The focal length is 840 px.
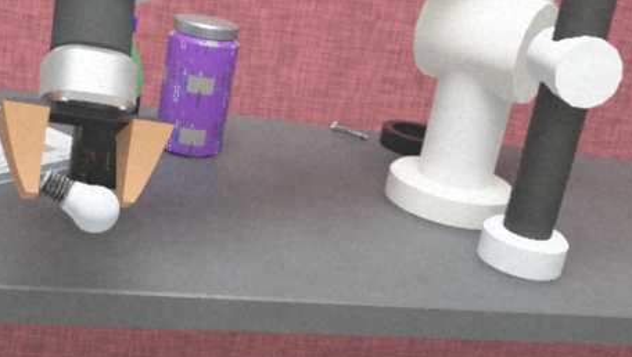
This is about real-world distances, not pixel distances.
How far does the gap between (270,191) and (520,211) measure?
250mm

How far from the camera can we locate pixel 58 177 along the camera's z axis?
0.49 meters

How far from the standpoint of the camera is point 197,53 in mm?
869

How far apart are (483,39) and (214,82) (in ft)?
0.92

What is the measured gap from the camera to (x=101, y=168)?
2.407 feet

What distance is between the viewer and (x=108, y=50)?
1.633 ft

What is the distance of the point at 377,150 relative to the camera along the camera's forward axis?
1.08m

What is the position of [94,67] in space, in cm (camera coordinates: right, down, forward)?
(-12.8, -6.5, 48.8)

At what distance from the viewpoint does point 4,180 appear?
754 mm

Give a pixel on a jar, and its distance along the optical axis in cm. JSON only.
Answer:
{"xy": [198, 83], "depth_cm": 88.0}

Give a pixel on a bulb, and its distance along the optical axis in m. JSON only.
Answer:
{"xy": [82, 202], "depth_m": 0.488}

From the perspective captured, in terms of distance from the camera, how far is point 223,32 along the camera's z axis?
2.863 feet

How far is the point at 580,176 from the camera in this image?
3.785 ft

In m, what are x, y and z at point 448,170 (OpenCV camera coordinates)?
(0.137, -0.008, 0.872)
